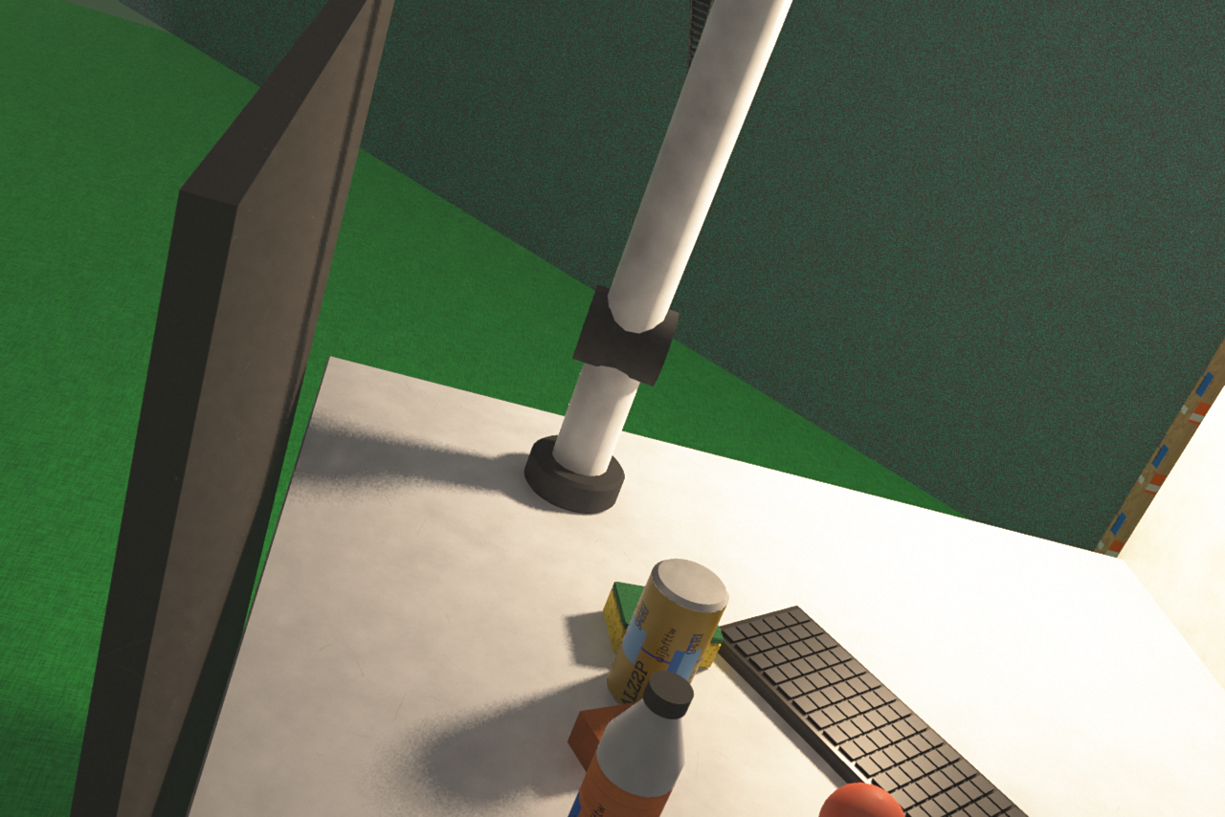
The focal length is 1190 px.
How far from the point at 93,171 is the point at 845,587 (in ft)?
9.484

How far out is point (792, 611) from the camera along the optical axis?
1.161 metres

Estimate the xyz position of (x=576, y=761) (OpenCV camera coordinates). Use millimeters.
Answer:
(-27, 270, 908)

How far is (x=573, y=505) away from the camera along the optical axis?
1215 millimetres

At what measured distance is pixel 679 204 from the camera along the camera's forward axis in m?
1.063

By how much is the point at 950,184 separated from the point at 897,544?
6.543 ft

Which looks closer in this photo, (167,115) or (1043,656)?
(1043,656)

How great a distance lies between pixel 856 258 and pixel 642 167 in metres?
0.760

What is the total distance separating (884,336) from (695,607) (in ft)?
8.332

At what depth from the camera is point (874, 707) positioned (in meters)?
1.068

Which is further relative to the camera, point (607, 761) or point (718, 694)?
point (718, 694)

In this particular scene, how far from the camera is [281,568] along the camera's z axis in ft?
3.260

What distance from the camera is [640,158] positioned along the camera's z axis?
369.3 centimetres

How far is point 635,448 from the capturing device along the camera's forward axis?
1392mm

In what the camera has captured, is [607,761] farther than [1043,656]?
No

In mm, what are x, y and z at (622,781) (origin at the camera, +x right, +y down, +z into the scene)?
(6, 236, 753)

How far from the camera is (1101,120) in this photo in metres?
2.912
